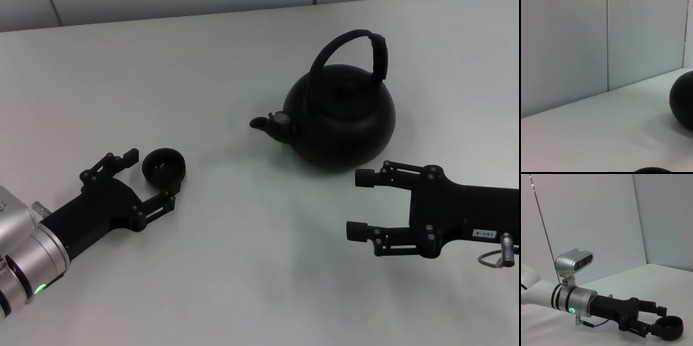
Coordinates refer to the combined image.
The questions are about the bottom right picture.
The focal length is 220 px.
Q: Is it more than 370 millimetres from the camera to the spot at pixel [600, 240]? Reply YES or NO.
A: YES
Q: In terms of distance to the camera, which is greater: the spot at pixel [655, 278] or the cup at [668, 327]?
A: spot at pixel [655, 278]
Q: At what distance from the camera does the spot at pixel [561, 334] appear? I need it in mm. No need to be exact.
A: 502
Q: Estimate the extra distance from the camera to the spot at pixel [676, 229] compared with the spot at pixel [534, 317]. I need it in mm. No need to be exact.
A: 128
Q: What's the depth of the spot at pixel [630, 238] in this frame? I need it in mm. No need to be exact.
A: 933
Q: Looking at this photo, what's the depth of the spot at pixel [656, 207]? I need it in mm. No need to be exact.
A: 827
